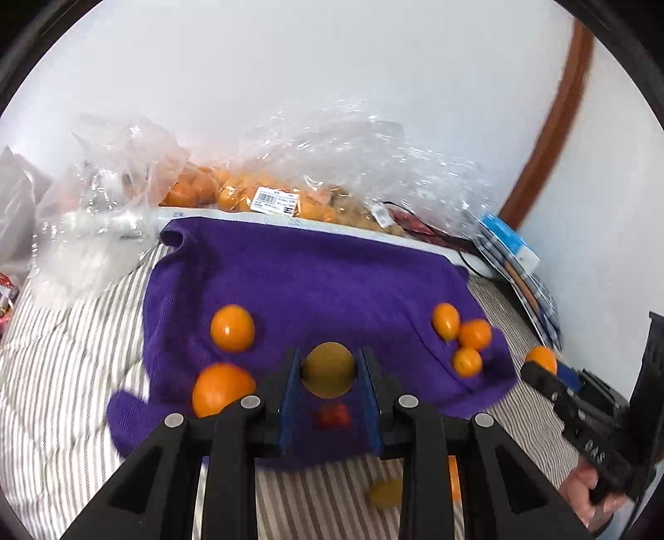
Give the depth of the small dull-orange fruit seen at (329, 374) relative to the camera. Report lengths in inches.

Somewhere near 4 in.

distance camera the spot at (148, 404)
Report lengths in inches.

Maybe 4 in.

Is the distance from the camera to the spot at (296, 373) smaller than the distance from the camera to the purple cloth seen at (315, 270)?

yes

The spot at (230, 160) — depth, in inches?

Its depth is about 12 in.

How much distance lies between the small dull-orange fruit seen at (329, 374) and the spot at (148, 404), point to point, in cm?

About 10 cm apart.

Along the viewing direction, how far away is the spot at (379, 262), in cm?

It's 31 cm away.

